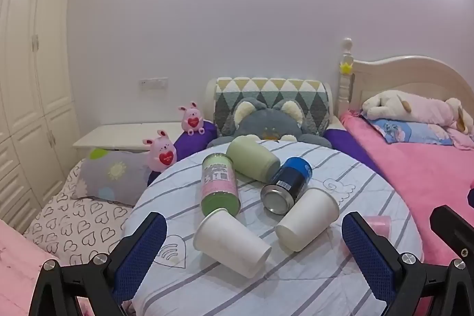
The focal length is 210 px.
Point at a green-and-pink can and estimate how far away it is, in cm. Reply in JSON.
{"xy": [220, 191], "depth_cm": 32.5}
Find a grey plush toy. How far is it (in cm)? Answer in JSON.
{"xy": [281, 122], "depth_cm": 106.8}
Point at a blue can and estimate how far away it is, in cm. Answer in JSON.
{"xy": [288, 183], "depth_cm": 35.5}
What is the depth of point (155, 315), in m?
0.186
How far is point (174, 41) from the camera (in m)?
1.217
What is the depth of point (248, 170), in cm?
44.4
